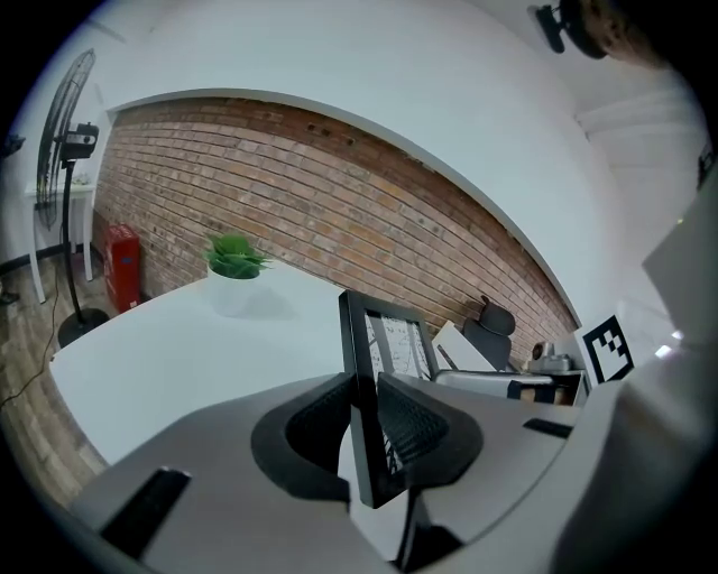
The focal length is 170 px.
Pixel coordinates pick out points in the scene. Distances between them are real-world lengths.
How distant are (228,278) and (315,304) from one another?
307 millimetres

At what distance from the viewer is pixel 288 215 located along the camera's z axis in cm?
69.4

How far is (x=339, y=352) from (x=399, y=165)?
0.79m

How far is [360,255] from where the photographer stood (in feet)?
2.53

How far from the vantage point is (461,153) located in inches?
20.57

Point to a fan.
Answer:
(62, 133)

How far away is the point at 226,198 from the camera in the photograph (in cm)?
63.9

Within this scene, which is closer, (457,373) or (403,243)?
(457,373)

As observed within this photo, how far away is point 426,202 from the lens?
709 mm

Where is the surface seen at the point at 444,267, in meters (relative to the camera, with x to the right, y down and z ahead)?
(0.428, -0.111, 0.813)

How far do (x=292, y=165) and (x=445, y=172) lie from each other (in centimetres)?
66.8

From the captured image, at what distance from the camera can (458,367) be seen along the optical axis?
0.57 meters

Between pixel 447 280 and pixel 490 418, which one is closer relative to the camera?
pixel 490 418

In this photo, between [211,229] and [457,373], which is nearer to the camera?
[457,373]

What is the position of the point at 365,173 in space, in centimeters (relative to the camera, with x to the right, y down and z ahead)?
(1.7, -51.0, 65.9)

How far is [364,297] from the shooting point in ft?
0.46

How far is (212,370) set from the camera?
0.645 feet

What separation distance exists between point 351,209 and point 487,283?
0.86 metres
